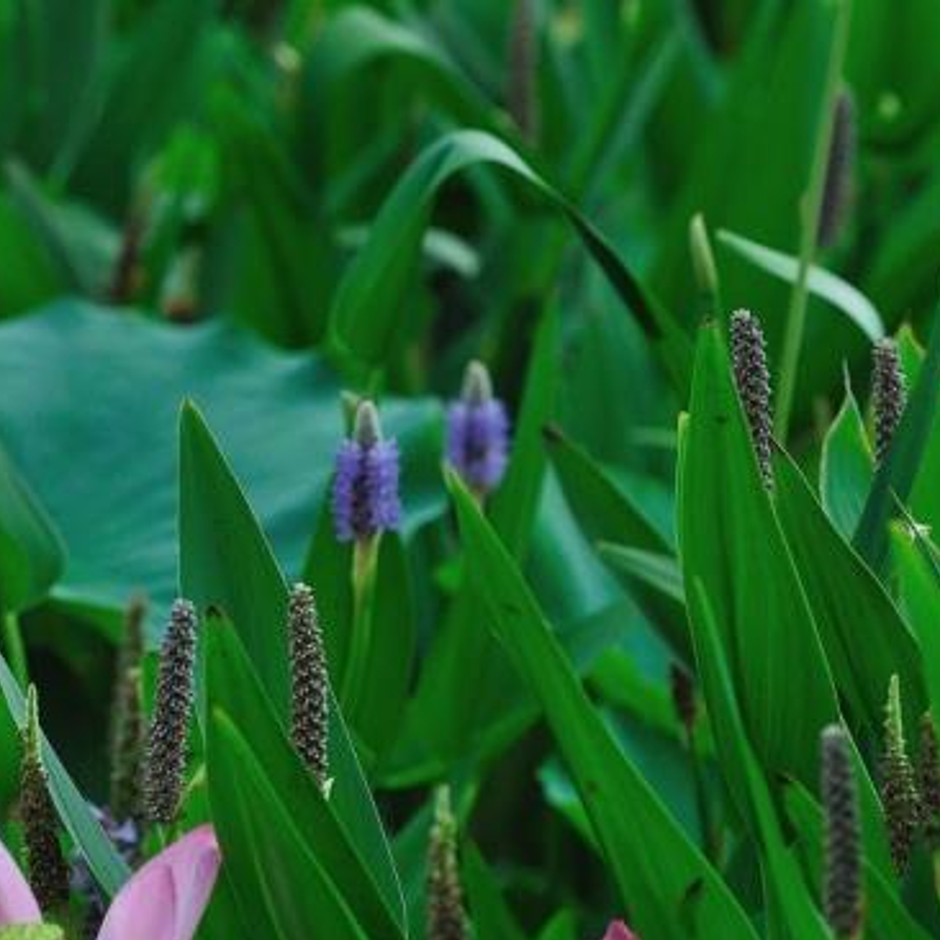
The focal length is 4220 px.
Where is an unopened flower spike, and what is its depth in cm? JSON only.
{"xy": [170, 722], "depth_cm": 147.3}
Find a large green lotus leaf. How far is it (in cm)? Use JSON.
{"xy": [65, 417], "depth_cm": 239.9}
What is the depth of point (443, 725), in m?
2.075
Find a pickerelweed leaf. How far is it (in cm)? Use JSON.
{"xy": [648, 856], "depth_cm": 144.6}
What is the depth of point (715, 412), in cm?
154.1
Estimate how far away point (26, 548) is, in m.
2.056
